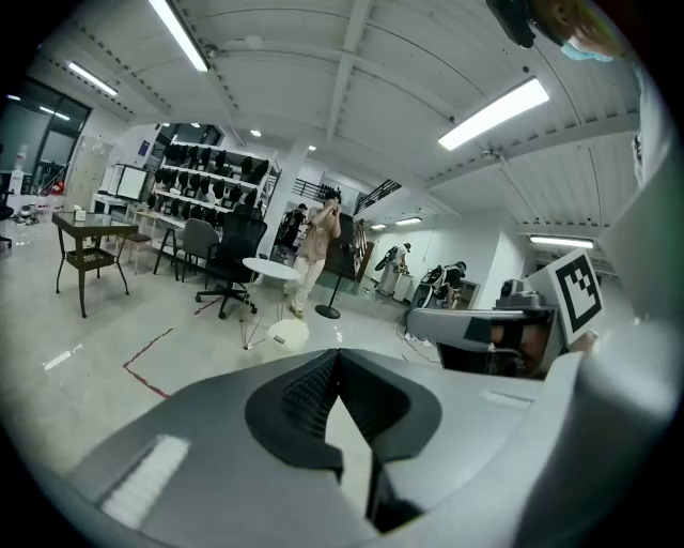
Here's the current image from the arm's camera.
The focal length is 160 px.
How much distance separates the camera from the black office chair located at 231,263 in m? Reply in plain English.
I'd estimate 1.58 m.
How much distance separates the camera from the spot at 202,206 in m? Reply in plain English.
I'd estimate 1.74 m.
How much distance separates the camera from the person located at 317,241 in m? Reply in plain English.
I'd estimate 1.97 m.
